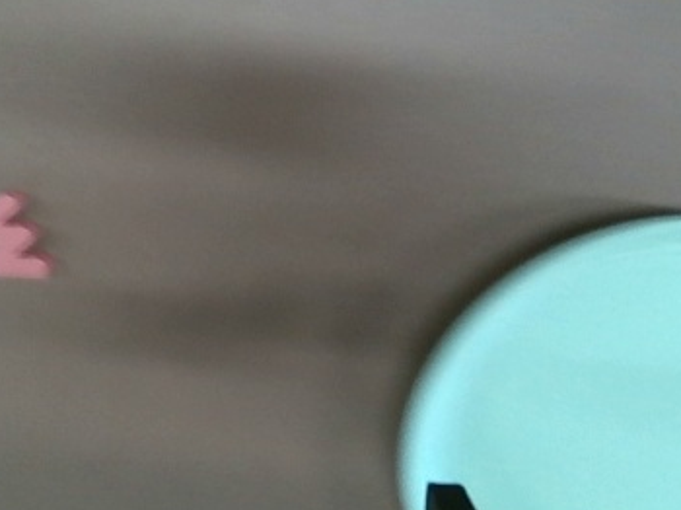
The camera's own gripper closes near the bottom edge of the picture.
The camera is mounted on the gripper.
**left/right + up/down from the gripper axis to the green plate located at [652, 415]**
0.170 m right, then 0.032 m down

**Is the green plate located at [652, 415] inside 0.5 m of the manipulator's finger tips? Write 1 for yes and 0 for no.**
1

